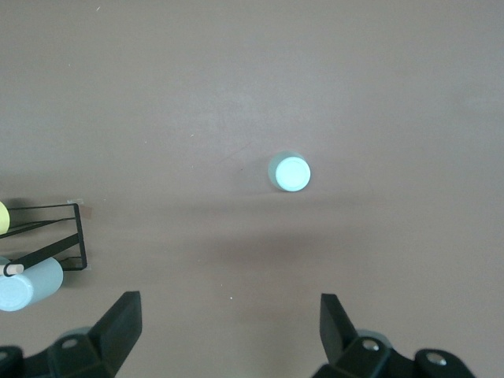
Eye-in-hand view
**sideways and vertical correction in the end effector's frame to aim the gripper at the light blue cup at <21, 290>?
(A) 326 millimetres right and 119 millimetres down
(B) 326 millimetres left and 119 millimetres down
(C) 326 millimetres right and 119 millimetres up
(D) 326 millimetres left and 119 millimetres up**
(B) 326 millimetres left and 119 millimetres down

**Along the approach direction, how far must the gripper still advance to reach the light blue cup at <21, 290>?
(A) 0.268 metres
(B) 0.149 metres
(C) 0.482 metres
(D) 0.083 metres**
(A) 0.268 metres

